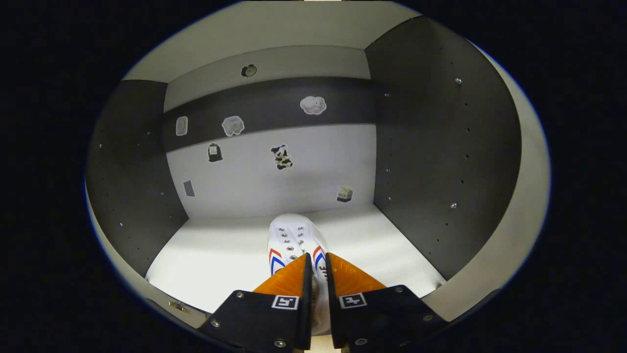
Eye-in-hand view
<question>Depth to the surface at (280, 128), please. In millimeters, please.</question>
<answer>277 mm.</answer>
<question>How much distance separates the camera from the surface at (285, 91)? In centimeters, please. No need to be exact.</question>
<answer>25 cm.</answer>
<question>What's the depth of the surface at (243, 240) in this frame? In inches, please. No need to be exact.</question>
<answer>10 in.</answer>
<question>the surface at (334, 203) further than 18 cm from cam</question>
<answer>Yes.</answer>
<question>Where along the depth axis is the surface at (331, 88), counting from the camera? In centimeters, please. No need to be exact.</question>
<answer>26 cm.</answer>
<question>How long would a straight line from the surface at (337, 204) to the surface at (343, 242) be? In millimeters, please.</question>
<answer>122 mm.</answer>
